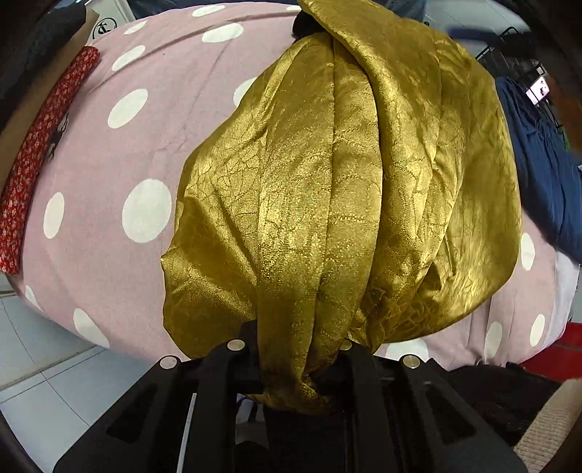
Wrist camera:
Q: Is the pink polka-dot cover at (x=120, y=153) nearer the camera than the surface at (x=345, y=375), or is it the reverse?
A: The surface at (x=345, y=375).
Q: is the gold garment at (x=327, y=189) further away than 3.4 cm from cam
(yes/no)
A: Yes.
Q: What's the camera depth reading for the surface at (x=351, y=173), in centimeters? A rough figure will do.
A: Around 7 cm.
Q: Which is closer to where the photo was taken from, the surface at (x=364, y=173) or the surface at (x=124, y=157)?
A: The surface at (x=364, y=173).
Q: The surface at (x=164, y=143) is how far from the camera, in centimeters? A rough figure will do.
A: Around 21 cm.
Q: If I'm looking through this camera, how far away is the surface at (x=249, y=350), in centimeters? A rough figure will do.
A: Around 8 cm.
